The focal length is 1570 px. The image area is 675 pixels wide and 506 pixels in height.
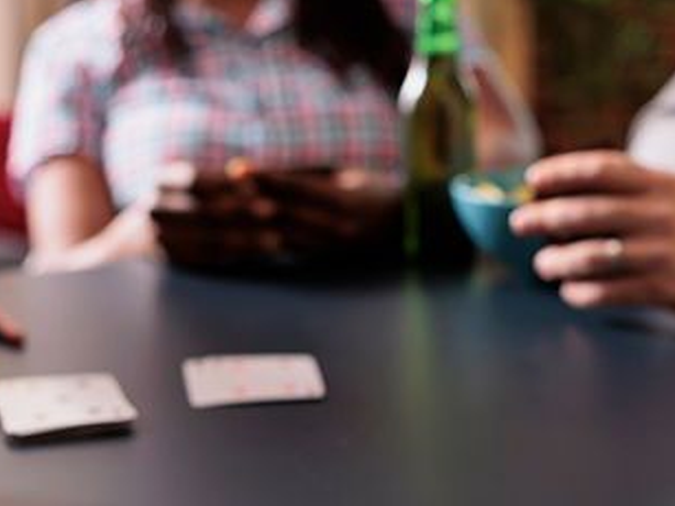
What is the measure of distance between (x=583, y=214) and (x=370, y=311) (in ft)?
0.69

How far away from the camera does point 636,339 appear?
4.26 ft

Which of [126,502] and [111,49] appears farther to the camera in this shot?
[111,49]

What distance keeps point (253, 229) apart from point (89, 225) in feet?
2.17

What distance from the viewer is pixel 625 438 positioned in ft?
3.43

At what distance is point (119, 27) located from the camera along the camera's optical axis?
2315mm

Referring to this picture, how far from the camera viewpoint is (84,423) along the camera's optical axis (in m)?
1.06

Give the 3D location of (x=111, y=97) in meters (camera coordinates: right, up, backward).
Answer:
(-0.33, 0.23, -2.30)

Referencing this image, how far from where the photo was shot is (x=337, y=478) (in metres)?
0.97

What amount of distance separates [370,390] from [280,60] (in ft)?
4.08

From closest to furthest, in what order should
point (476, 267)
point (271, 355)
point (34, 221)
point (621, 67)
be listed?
point (271, 355) → point (476, 267) → point (34, 221) → point (621, 67)

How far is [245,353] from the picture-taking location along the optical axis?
1277 mm

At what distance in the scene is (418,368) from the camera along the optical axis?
4.00 feet

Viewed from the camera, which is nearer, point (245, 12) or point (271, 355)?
point (271, 355)

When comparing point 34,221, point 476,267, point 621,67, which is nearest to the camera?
point 476,267

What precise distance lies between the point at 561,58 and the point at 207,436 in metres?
4.74

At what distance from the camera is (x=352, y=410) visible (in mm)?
1111

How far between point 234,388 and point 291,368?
0.06 metres

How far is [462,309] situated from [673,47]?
4.76 m

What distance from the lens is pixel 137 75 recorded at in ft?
7.57

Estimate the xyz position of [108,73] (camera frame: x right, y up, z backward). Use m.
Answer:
(-0.33, 0.26, -2.29)

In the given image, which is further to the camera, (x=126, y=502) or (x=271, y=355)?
(x=271, y=355)

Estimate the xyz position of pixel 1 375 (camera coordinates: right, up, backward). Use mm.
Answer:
(-264, -96, -1227)
